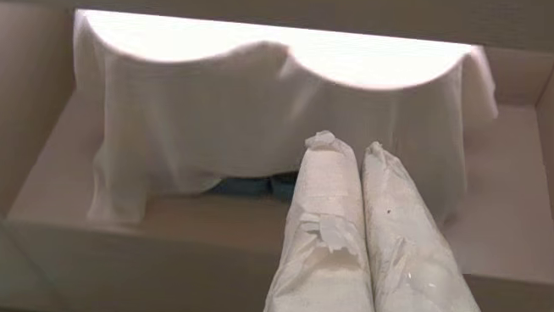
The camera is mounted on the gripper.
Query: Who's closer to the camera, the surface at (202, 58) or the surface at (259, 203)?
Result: the surface at (202, 58)
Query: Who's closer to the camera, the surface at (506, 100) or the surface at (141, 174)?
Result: the surface at (141, 174)
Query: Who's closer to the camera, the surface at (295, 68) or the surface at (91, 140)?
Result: the surface at (295, 68)
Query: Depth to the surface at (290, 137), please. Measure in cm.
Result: roughly 71.8cm
